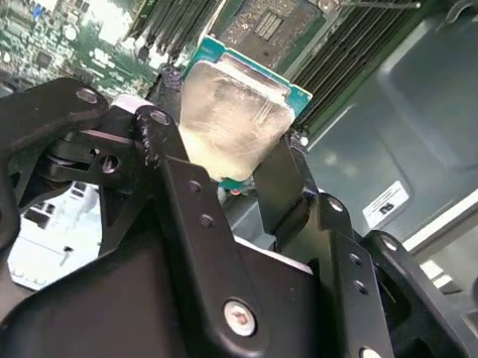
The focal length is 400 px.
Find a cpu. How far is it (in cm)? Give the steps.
Pixel: (237, 114)
Edge pixels: (180, 88), (275, 144)
Apparent size = √((275 - 180)² + (144 - 88)²) = 110 px
Actual size ≈ 4.1 cm
Distance from the camera = focal length · actual size / apparent size = 400 · 4.1 / 110 = 14.9 cm
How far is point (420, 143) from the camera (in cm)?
23.8
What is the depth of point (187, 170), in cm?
9.1
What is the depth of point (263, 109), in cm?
14.2
